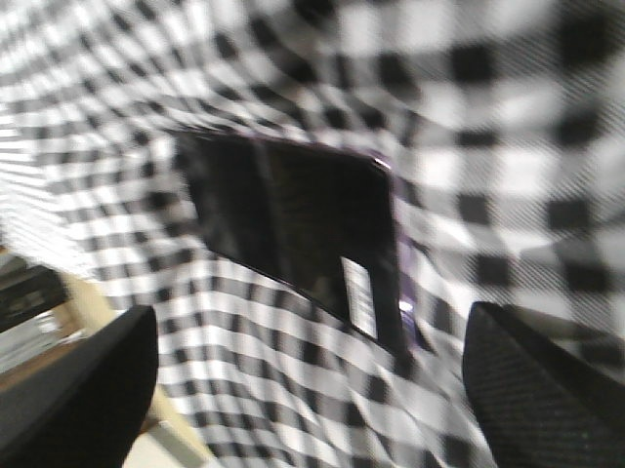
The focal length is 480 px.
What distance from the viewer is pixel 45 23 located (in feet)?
0.86

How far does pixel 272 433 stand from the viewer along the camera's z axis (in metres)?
0.26

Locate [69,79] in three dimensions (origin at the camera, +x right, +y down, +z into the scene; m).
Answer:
(-0.140, -0.081, 0.277)

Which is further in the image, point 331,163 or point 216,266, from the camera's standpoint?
point 216,266

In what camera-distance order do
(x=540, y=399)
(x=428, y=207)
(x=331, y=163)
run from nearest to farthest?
1. (x=540, y=399)
2. (x=428, y=207)
3. (x=331, y=163)

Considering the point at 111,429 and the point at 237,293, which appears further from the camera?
the point at 237,293

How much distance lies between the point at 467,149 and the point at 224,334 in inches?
7.98

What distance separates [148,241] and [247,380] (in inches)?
4.13

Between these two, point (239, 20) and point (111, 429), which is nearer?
point (111, 429)

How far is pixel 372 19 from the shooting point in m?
0.12

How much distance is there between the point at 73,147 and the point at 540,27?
0.29 metres

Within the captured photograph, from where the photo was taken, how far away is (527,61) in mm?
100

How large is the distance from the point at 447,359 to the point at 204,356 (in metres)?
0.18

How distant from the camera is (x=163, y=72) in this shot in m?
0.21

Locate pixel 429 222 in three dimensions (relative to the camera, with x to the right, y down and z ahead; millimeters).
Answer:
(34, 1, 142)

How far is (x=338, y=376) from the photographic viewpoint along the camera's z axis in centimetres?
21.3

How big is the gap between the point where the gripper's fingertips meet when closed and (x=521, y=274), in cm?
5.5

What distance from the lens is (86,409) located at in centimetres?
8.3

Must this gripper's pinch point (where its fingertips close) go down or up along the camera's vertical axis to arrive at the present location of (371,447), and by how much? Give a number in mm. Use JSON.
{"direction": "down", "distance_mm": 66}

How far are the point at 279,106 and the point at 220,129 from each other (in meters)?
0.06

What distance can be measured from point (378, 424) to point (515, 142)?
5.38 inches

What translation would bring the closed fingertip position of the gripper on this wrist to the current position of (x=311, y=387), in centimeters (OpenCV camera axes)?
(-0.2, 4.9, 10.6)

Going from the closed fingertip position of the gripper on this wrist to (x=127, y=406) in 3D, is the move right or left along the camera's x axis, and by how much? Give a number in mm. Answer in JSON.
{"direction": "left", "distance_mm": 39}

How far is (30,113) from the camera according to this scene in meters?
0.33

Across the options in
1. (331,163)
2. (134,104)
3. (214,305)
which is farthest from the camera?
(214,305)

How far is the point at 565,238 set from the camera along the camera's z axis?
0.367ft

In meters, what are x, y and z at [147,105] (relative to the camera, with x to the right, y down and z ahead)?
(-0.085, -0.059, 0.249)
